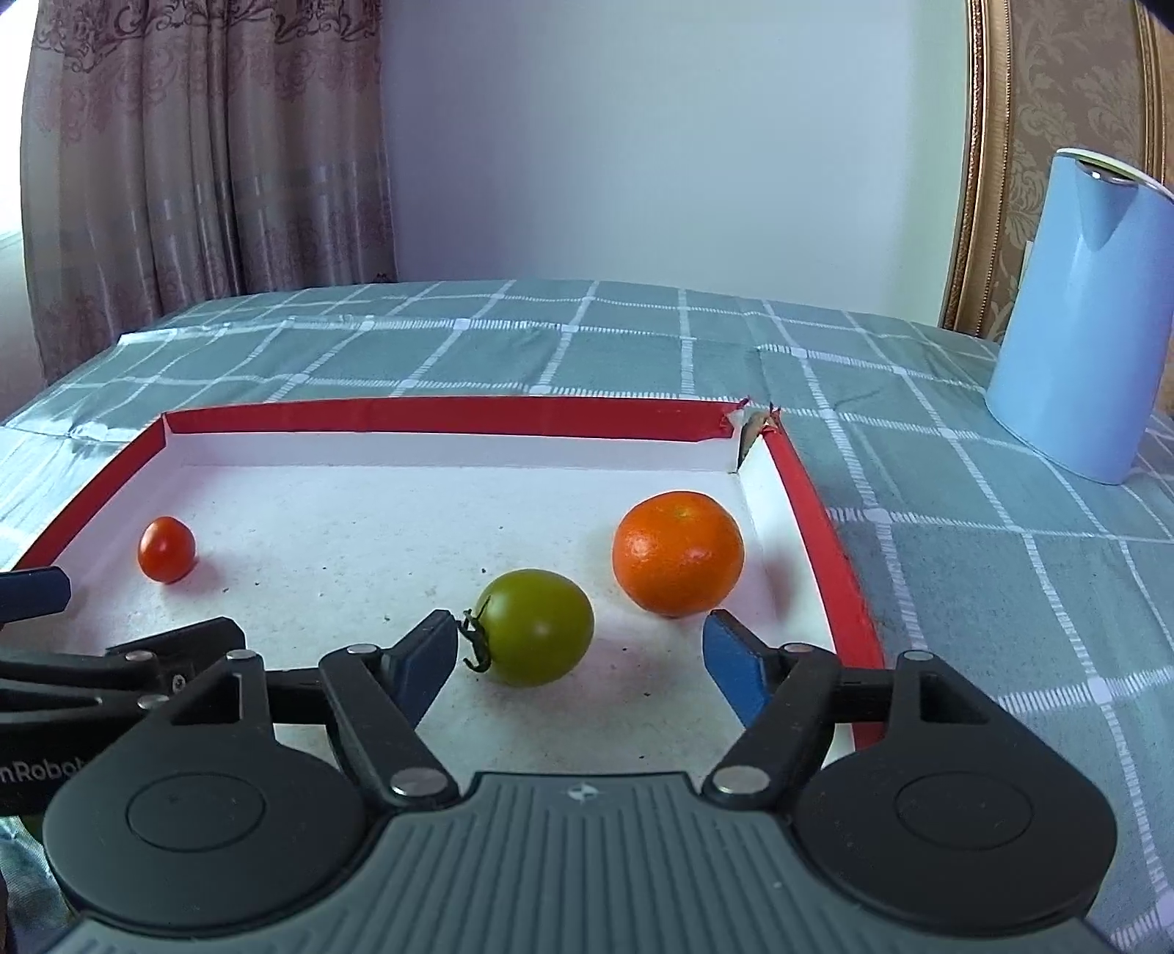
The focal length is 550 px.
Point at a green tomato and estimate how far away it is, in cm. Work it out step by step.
Location: (536, 626)
Endpoints: (473, 606), (586, 650)
Apparent size = √((586 - 473)² + (650 - 606)²) = 121 px
Real size ≈ 3.4 cm
Depth = focal length × real size / apparent size = 550 × 3.4 / 121 = 15.5 cm
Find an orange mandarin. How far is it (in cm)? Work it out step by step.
Location: (677, 552)
Endpoints: (612, 554), (744, 554)
Apparent size = 744 - 612 = 132 px
Real size ≈ 4.4 cm
Depth = focal length × real size / apparent size = 550 × 4.4 / 132 = 18.3 cm
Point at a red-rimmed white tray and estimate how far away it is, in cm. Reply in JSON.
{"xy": [441, 412], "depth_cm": 24.7}
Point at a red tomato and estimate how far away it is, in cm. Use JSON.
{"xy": [167, 549], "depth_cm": 17.4}
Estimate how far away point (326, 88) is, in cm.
86.4
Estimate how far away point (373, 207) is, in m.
1.14
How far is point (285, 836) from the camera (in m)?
0.04
